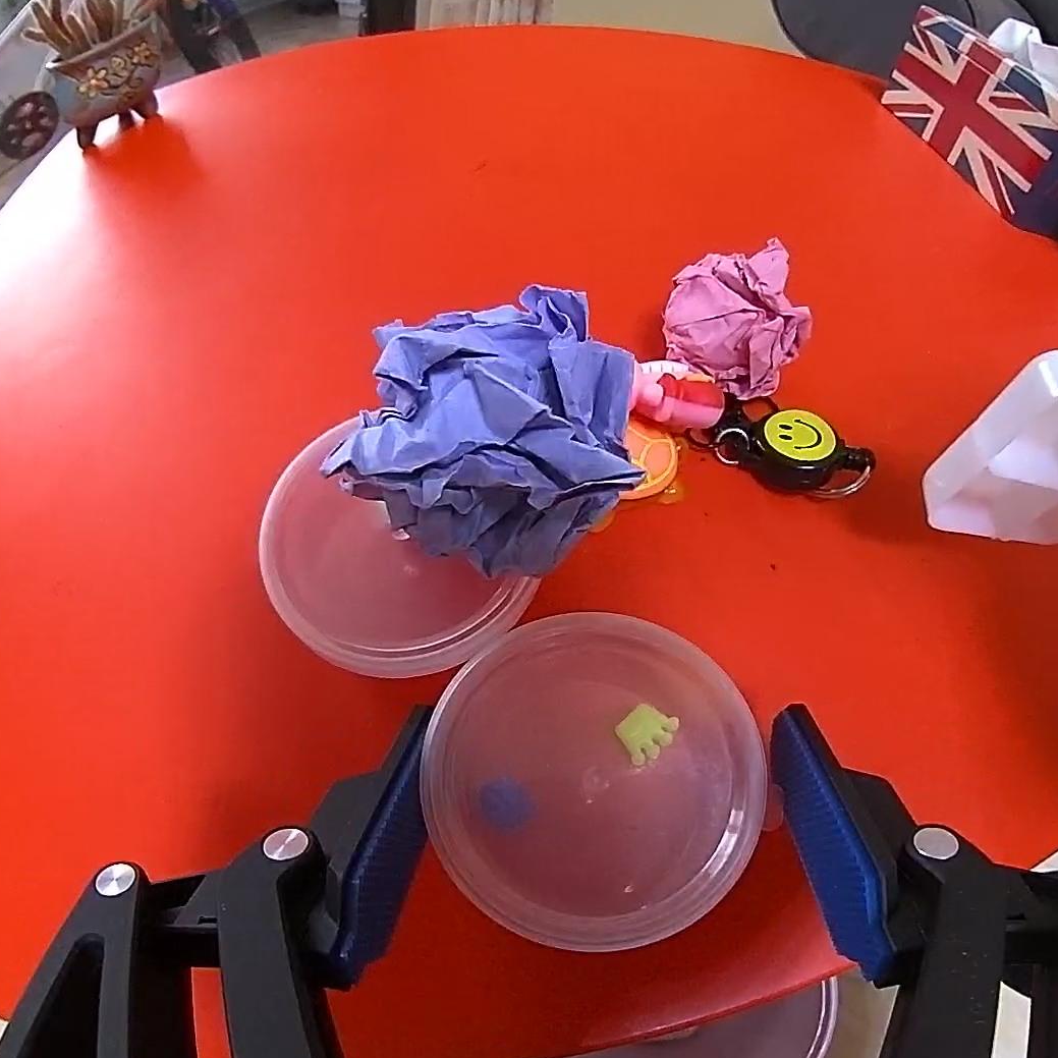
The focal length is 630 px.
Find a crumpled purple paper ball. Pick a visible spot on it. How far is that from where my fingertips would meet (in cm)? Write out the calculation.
Where the fingertips would meet: pixel (611, 730), depth ≈ 13.1 cm
Crumpled purple paper ball: pixel (493, 446), depth ≈ 9.8 cm
Forward = object depth - fingertip depth = 9.8 - 13.1 = -3.3 cm
Right of the fingertips ≈ -1.9 cm
Down from the fingertips ≈ -5.4 cm
Total distance = sqrt(forward^2 + right^2 + down^2) = sqrt((-3.3)^2 + (-1.9)^2 + (-5.4)^2) = 6.6 cm
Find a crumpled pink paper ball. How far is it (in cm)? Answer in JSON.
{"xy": [737, 319], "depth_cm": 15.0}
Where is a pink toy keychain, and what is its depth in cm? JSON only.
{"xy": [681, 400], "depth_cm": 13.9}
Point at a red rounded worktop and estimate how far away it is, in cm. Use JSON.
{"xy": [96, 487], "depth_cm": 13.5}
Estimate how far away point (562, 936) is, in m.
0.09
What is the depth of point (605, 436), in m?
0.10
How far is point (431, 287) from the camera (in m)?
0.18
